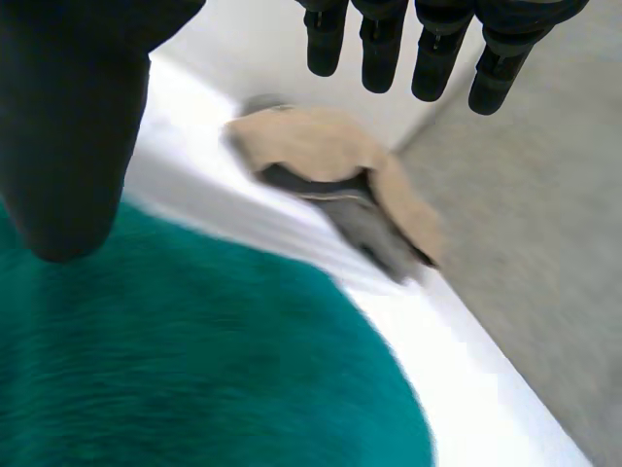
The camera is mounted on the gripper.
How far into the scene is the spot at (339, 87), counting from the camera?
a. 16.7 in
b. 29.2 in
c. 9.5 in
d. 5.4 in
b. 29.2 in
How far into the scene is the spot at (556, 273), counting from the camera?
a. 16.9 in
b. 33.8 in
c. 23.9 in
c. 23.9 in
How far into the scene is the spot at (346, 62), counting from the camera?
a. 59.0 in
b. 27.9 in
b. 27.9 in
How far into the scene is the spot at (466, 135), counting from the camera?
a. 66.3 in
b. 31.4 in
b. 31.4 in
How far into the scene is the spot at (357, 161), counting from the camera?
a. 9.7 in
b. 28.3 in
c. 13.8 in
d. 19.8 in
d. 19.8 in
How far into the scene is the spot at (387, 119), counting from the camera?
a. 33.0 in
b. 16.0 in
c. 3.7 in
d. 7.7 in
a. 33.0 in
